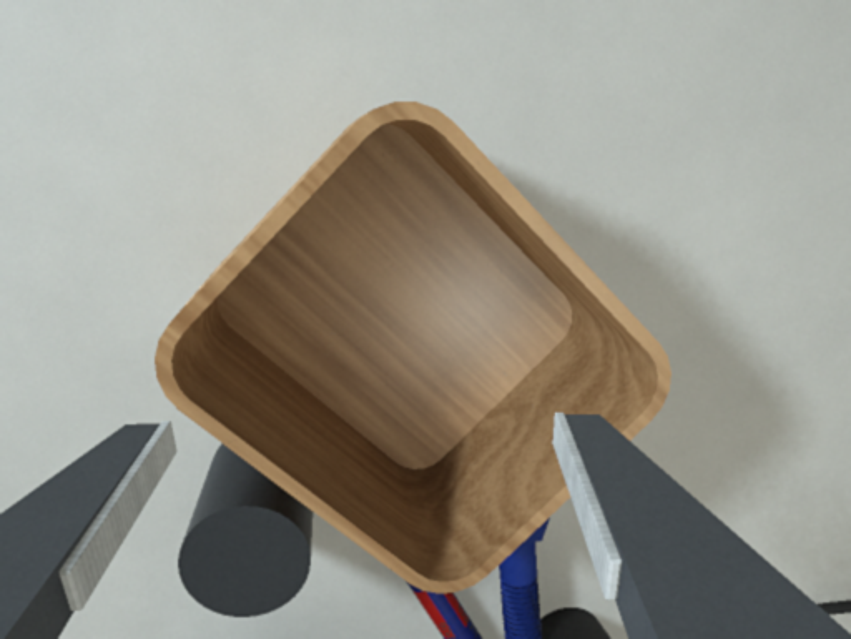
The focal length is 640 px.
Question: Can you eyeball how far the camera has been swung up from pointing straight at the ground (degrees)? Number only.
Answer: 18

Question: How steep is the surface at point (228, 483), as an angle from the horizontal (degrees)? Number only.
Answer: 90

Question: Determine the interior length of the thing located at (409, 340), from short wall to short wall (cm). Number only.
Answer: 13

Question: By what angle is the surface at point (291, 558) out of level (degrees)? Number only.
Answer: 0

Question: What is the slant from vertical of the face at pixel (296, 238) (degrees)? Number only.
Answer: 90

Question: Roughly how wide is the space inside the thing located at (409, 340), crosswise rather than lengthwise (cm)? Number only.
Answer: 11

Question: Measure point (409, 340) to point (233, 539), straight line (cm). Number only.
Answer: 11

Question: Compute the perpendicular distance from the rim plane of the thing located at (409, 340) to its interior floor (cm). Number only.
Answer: 8

